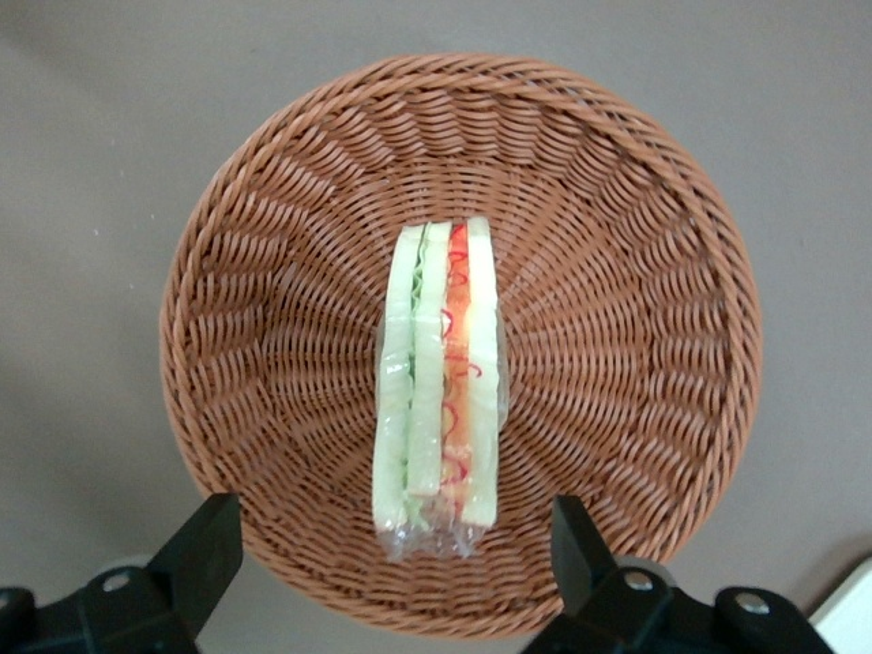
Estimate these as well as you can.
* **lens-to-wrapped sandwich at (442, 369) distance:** 21.2 cm
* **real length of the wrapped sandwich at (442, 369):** 14.9 cm
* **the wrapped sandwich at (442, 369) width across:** 5.3 cm
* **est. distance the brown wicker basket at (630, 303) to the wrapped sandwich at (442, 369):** 13.2 cm
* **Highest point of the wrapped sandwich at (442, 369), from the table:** 13.2 cm
